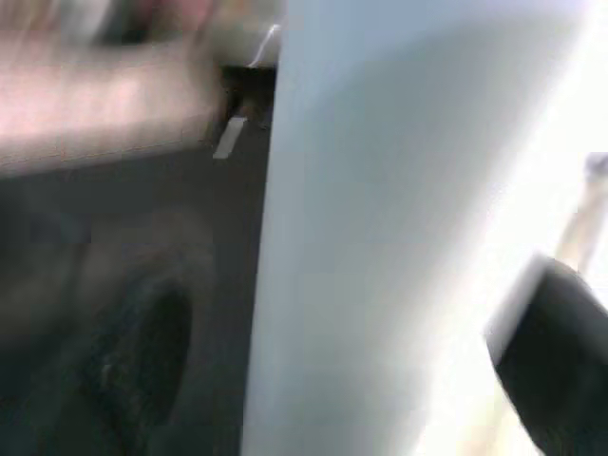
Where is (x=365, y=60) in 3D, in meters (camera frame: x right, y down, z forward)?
(0.007, -0.017, 0.041)

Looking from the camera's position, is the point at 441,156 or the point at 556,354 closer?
the point at 441,156

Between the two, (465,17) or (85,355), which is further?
(85,355)

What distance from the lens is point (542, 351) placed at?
0.067 m

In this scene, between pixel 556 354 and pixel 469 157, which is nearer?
pixel 469 157

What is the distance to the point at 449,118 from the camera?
4.1 centimetres

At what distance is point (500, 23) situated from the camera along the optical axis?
1.68 inches

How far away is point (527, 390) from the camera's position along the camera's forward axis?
6.8cm

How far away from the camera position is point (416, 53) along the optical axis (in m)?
0.040

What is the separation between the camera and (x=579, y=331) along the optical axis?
0.063 metres

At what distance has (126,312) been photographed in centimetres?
6.7

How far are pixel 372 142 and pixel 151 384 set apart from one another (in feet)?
0.181

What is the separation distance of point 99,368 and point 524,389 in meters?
0.073

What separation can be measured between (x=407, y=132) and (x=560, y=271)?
5.5cm

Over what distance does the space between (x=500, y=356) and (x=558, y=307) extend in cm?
1.3

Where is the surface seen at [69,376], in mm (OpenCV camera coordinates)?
(-35, 23, 57)

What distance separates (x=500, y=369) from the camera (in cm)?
7.1

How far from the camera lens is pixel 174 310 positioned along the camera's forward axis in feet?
0.249

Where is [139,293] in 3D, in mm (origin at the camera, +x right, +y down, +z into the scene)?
(-30, 13, 71)
